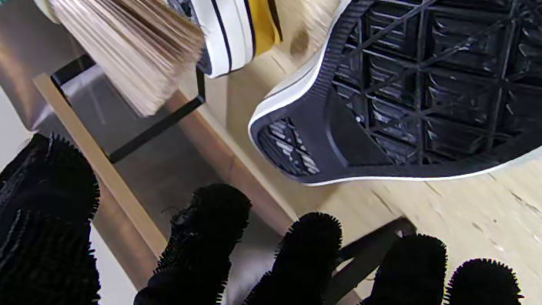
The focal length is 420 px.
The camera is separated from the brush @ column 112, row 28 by 0.154m.
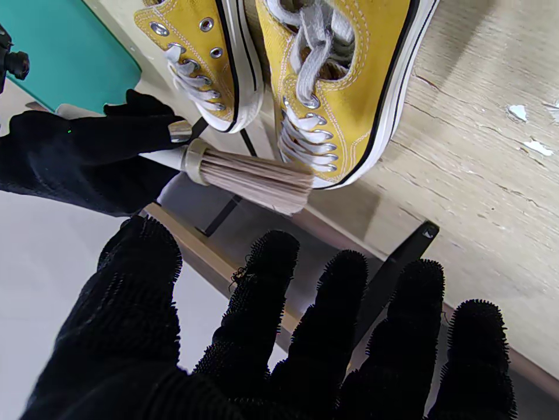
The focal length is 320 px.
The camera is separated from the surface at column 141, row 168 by 0.226m.
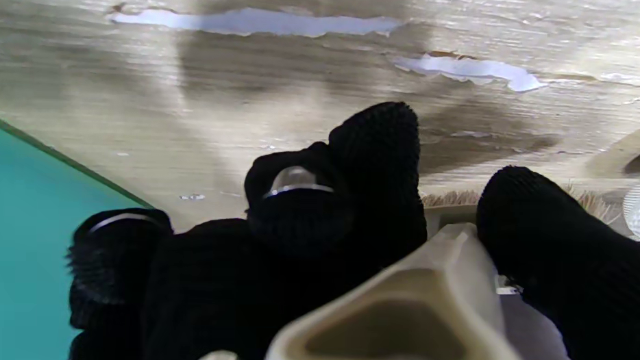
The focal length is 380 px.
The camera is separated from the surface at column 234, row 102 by 0.121m.
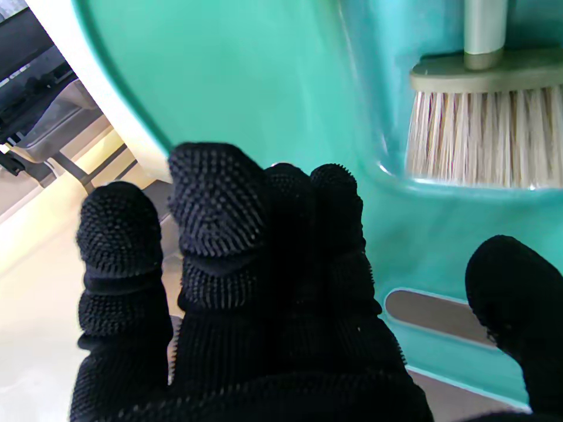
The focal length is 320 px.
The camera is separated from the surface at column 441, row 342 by 0.211m.
